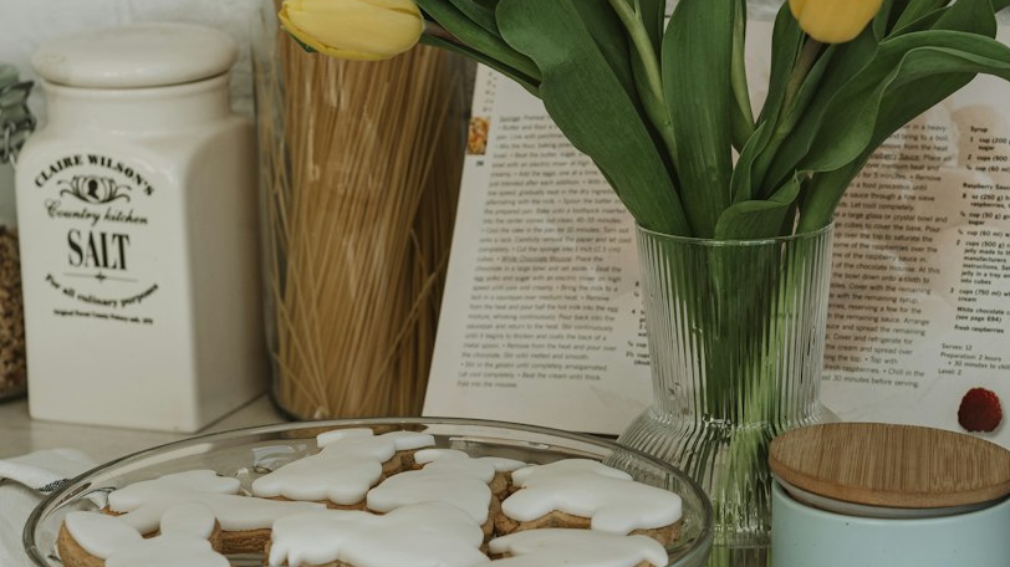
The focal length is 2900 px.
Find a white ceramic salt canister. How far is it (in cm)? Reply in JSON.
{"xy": [141, 231], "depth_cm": 157.2}
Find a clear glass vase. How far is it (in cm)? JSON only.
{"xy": [733, 388], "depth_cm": 134.7}
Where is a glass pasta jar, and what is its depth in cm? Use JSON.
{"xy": [351, 184], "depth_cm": 155.9}
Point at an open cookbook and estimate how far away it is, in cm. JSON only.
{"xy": [901, 265], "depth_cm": 149.1}
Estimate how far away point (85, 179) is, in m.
1.566
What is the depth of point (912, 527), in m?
1.231
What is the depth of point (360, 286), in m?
1.575
